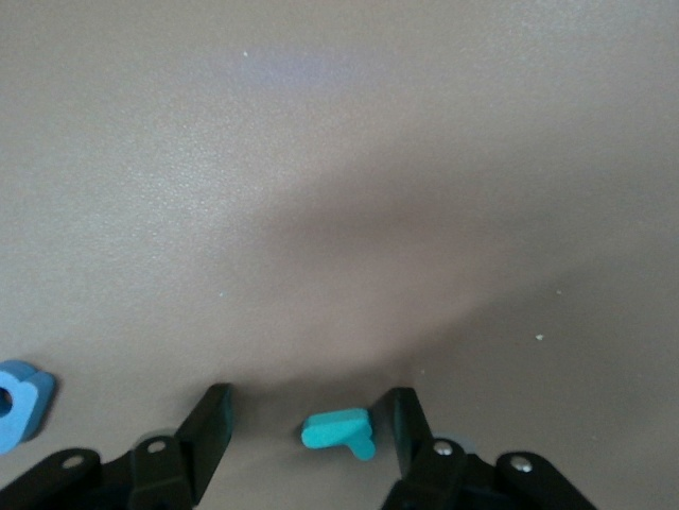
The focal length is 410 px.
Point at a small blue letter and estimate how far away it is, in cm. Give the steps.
Location: (19, 404)
Endpoints: (27, 363), (27, 440)
Size in the image = 440 − 363 = 77 px
True size ≈ 2.8 cm
Distance = focal length × true size ÷ size in the image = 410 × 2.8 ÷ 77 = 14.9 cm
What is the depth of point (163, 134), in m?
0.140
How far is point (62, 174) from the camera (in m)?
0.142
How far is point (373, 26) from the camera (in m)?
0.135
